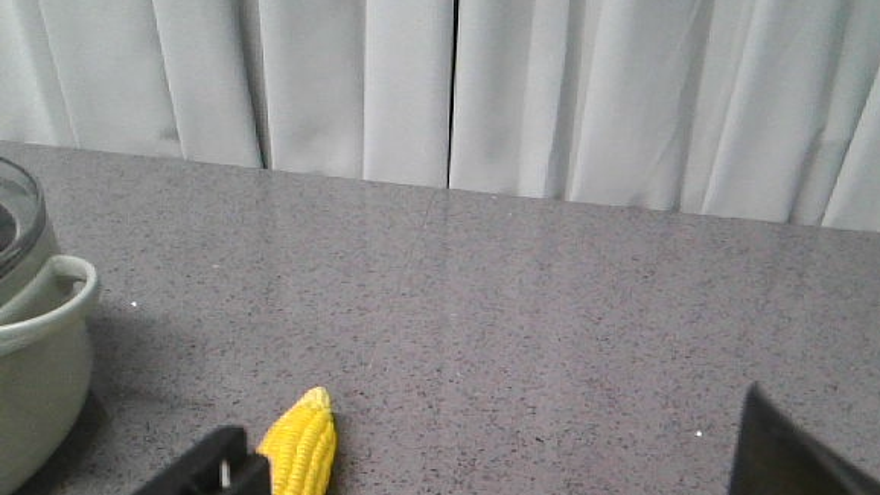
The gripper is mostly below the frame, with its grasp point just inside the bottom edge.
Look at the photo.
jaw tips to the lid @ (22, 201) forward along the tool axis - 30 centimetres
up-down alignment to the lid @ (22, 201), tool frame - 4 centimetres down
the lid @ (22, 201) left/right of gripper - left
